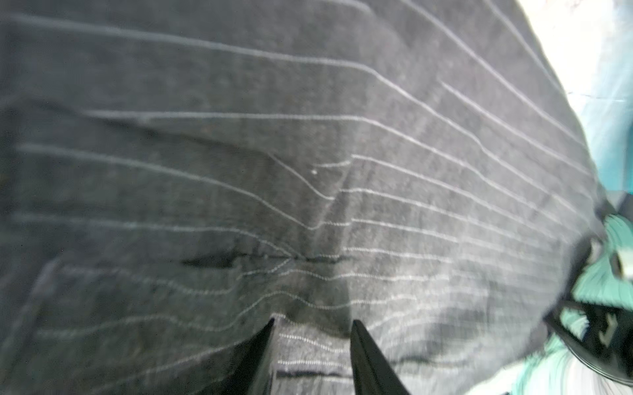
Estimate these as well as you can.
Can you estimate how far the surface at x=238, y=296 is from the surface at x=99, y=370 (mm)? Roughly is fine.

40

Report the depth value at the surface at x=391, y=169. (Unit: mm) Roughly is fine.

87

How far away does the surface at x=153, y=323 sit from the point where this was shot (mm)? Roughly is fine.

68

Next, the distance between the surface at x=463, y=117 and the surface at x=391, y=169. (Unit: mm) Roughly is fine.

35

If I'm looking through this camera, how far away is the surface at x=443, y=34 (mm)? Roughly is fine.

72

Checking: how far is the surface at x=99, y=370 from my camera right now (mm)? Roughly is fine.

62

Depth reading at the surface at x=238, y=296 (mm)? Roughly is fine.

80

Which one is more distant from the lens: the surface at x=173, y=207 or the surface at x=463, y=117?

surface at x=463, y=117

